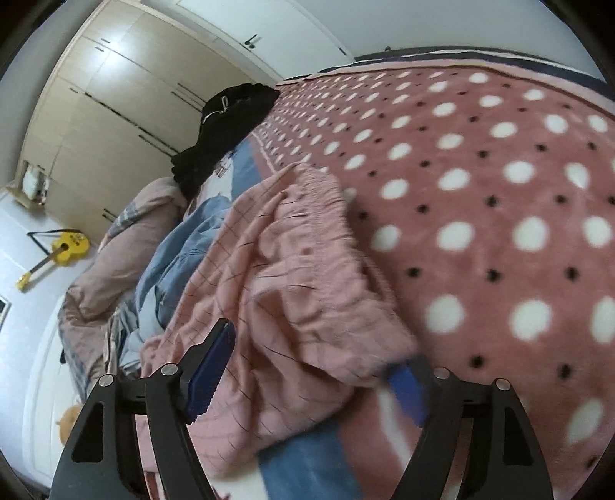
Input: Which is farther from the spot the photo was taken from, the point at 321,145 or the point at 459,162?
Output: Out of the point at 321,145 and the point at 459,162, the one further from the camera is the point at 321,145.
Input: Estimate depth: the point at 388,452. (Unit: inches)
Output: The range from the camera to the point at 388,452 is 3.1 in.
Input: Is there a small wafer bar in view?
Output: nope
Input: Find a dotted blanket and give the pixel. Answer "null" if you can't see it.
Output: 481,192
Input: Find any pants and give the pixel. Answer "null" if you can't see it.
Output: 292,277
